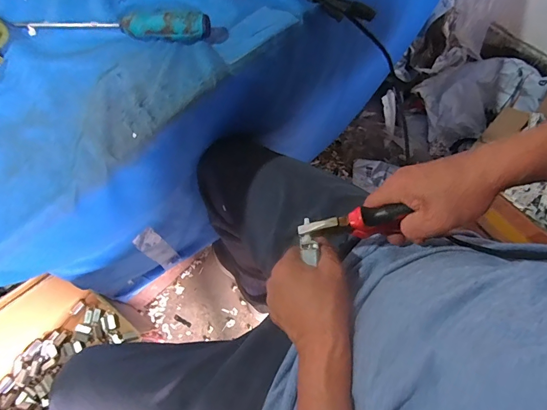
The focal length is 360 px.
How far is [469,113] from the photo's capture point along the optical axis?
979 mm

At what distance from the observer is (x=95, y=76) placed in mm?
429

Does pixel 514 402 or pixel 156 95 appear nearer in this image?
pixel 514 402

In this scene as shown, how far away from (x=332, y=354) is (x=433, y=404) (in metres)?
0.089

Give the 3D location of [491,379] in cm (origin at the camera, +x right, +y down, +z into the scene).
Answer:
(13.3, 10.6, 21.6)

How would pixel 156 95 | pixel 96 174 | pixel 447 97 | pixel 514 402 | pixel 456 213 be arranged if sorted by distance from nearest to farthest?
pixel 514 402, pixel 456 213, pixel 96 174, pixel 156 95, pixel 447 97

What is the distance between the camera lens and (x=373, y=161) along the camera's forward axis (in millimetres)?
1079

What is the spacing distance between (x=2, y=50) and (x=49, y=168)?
184mm

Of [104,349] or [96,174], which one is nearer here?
[96,174]

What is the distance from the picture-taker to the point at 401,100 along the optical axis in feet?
3.410

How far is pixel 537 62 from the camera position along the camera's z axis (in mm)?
909

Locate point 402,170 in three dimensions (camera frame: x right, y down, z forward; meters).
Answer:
(0.120, -0.032, 0.339)

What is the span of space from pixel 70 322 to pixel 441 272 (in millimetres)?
922

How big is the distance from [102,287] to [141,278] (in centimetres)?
8.7

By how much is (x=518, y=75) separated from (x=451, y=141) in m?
0.207

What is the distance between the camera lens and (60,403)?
44.6cm

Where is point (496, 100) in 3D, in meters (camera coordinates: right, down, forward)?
(0.596, -0.276, 0.985)

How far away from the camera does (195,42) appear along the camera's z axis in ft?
1.493

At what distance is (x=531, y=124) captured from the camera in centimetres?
88.9

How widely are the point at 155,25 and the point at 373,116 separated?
0.798 meters

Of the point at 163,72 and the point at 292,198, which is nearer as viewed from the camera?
the point at 163,72

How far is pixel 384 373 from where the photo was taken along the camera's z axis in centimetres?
26.5

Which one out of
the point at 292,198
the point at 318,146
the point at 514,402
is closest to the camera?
the point at 514,402
